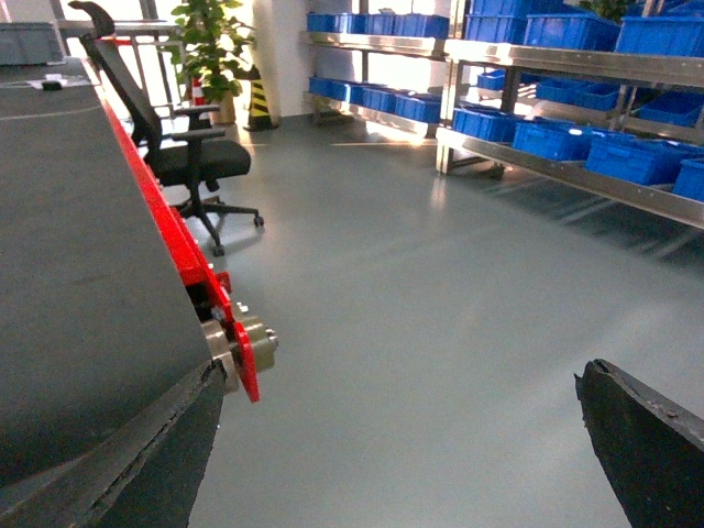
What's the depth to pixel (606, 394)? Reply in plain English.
Pixel (606, 394) sits 9.1 centimetres from the camera.
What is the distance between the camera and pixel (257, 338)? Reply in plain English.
By my estimate, pixel (257, 338) is 48.6 centimetres from the camera.
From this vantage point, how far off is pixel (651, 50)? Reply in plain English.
The range from the camera to pixel (651, 50) is 197.3 centimetres.
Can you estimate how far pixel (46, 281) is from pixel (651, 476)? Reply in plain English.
Pixel (46, 281) lies at a distance from pixel (651, 476) of about 64.4 centimetres.
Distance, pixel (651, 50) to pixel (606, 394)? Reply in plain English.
Pixel (606, 394) lies at a distance from pixel (651, 50) of about 248.9 centimetres.
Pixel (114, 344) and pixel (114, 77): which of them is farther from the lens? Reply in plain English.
Given pixel (114, 344) and pixel (114, 77), the farther one from the lens is pixel (114, 77).
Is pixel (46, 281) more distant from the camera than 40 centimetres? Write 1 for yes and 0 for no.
1
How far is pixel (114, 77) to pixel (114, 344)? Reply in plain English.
As the crow flies, pixel (114, 77) to pixel (114, 344) is 183.7 centimetres.
